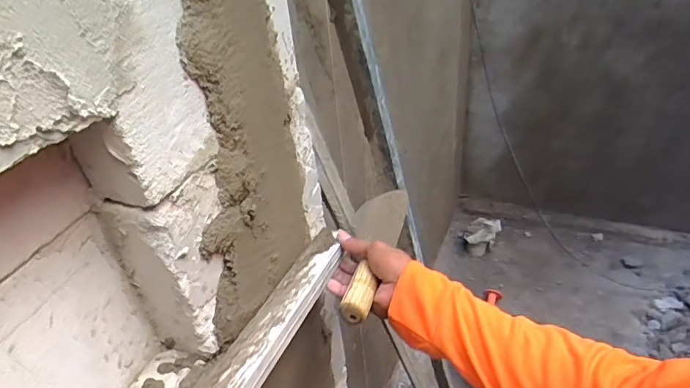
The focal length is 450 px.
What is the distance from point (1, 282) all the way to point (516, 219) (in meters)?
2.26

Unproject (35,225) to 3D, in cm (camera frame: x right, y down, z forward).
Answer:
(-22.9, 2.4, 33.4)

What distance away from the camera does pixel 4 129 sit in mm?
251

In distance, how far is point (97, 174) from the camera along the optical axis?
1.166ft

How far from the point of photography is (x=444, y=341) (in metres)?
0.48

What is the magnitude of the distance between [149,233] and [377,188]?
75.3 centimetres

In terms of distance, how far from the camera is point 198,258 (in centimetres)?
41.8

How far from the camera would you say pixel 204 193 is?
0.41 m

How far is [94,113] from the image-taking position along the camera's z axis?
0.30m

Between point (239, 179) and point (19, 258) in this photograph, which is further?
point (239, 179)

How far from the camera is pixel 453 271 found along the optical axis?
200.5cm

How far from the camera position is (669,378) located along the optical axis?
34.2 cm

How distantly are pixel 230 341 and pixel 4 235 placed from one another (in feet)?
0.77

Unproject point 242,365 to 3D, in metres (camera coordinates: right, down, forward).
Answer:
(-0.100, 0.168, 0.440)

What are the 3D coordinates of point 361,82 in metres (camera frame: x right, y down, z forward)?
(0.026, -0.175, 0.706)

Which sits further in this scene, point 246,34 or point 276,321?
point 276,321

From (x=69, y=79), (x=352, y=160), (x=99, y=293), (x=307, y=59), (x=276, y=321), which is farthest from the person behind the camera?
(x=352, y=160)

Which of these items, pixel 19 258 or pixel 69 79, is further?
pixel 19 258

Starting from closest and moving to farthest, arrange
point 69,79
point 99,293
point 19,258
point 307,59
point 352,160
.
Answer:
point 69,79 < point 19,258 < point 99,293 < point 307,59 < point 352,160

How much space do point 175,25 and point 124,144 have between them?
0.10m

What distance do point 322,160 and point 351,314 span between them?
0.25 meters

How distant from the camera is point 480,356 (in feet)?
1.52

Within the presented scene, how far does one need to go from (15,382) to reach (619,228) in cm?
237.6
